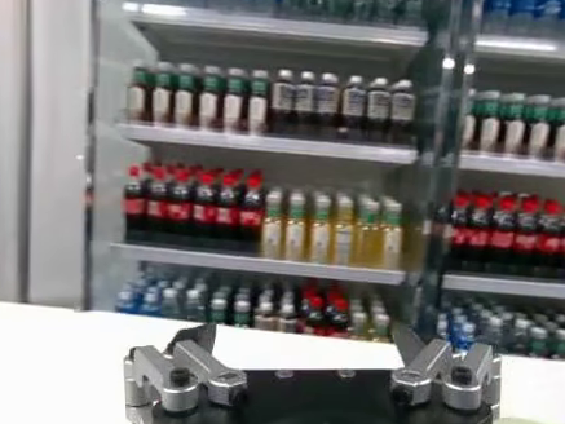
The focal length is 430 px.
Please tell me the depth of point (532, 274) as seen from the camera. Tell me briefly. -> The camera sees point (532, 274) at a depth of 1.28 metres.
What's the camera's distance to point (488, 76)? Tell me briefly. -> The depth of point (488, 76) is 1.41 metres.
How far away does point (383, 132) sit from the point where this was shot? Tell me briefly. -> From where the picture was taken, point (383, 132) is about 1.29 metres away.
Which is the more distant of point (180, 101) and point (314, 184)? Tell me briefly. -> Measured from the camera, the farther of point (180, 101) and point (314, 184) is point (314, 184).
